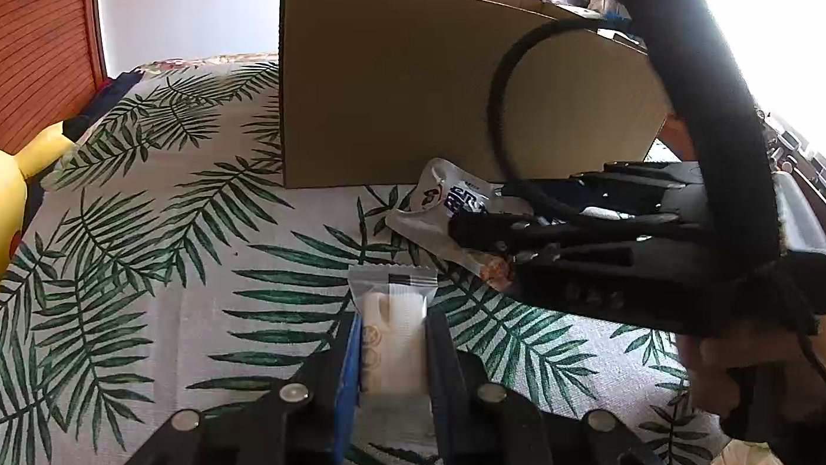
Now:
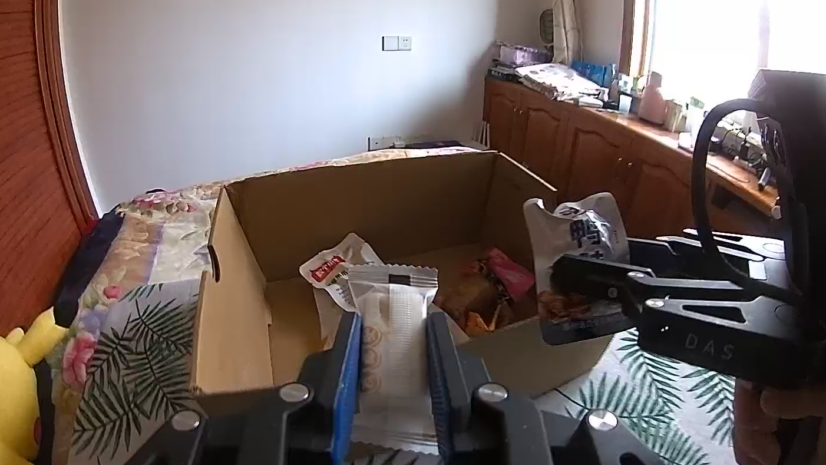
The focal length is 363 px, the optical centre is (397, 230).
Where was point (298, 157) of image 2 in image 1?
hidden
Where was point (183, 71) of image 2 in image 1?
out of view
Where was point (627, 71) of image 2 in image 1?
hidden
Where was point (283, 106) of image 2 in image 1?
hidden
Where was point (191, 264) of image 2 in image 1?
hidden
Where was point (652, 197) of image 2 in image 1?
hidden
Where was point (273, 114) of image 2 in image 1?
hidden
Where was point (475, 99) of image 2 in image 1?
hidden
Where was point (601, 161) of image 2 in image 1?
hidden
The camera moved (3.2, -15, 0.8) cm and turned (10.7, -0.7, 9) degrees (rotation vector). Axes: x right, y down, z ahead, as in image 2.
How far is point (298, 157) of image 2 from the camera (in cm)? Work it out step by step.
Same point in image 1: hidden, so can't triangulate
Depth by eye ≈ 199.9 cm
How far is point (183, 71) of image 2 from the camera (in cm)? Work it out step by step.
Same point in image 1: out of view, so can't triangulate
Depth by eye ≈ 150.7 cm
